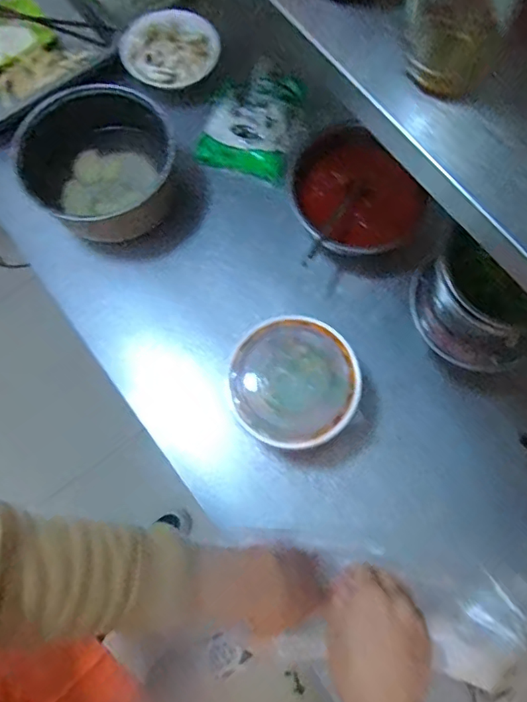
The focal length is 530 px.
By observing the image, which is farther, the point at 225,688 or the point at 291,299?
the point at 225,688

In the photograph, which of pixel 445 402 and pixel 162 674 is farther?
pixel 162 674

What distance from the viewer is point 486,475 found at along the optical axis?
68.4 cm

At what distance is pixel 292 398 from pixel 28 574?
0.325 meters

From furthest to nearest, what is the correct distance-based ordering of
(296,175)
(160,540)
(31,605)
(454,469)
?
(296,175) → (454,469) → (160,540) → (31,605)

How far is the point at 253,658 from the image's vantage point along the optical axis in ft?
4.172

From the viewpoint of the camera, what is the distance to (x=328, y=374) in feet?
1.995

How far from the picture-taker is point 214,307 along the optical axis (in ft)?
2.476

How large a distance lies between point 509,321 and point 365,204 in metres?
0.252

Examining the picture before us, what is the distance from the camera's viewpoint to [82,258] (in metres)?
0.765

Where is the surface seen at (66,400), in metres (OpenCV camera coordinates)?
(-0.611, 0.155, 1.711)

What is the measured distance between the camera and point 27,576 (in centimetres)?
34.9

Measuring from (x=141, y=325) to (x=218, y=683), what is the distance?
0.961 meters

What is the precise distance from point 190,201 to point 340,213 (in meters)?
0.218

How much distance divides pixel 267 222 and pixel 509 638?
0.569m

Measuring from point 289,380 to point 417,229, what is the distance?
0.940ft

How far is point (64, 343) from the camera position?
1684 mm

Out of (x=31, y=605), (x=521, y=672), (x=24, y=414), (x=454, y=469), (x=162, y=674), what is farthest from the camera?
(x=24, y=414)

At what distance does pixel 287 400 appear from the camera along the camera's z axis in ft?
1.982

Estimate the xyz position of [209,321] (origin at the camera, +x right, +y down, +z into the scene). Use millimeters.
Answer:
(-74, -43, 752)

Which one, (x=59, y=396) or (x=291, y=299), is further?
(x=59, y=396)

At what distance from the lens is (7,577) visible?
13.47 inches

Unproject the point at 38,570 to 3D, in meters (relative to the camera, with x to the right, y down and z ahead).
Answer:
(-0.143, 0.141, 0.354)
